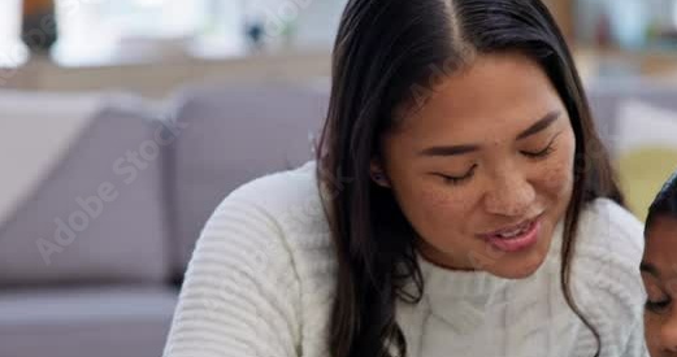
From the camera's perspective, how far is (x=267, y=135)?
11.4 feet

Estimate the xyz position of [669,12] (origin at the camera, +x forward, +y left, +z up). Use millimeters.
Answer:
(5541, -1165, 585)

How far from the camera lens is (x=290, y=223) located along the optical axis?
1399 millimetres

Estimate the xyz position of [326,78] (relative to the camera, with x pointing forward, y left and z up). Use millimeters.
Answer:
(5746, 42, 362)

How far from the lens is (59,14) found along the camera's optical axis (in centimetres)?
540

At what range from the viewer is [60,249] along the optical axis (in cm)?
333

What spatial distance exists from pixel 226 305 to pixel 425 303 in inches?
8.1

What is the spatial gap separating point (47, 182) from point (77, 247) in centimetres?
15

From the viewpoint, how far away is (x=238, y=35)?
7370 mm

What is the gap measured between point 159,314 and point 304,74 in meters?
2.71

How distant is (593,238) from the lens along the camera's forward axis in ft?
4.82

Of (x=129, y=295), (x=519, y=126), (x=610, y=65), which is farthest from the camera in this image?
(x=610, y=65)

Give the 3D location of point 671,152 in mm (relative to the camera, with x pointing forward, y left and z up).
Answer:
(3275, -691, 54)

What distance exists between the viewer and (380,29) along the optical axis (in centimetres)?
131

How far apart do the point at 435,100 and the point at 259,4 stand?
5.96 meters

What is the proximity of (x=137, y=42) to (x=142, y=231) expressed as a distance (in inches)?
85.8

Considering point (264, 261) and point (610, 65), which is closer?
point (264, 261)

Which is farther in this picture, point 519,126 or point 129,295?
point 129,295

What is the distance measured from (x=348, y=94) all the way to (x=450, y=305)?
0.77 feet

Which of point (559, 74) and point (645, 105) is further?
point (645, 105)

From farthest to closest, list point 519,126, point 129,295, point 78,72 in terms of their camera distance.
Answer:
point 78,72 → point 129,295 → point 519,126

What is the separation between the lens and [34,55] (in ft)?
15.8

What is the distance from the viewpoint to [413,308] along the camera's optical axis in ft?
4.75
